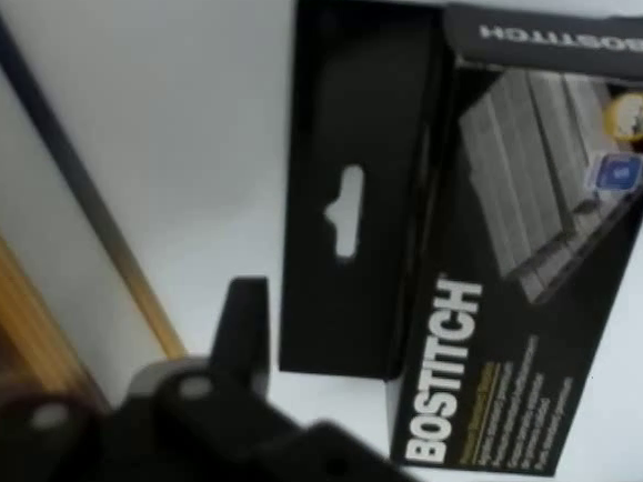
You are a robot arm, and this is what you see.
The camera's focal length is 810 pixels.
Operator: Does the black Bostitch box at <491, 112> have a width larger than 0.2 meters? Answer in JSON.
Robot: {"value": false}
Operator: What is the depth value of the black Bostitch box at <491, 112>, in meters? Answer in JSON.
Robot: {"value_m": 0.150}
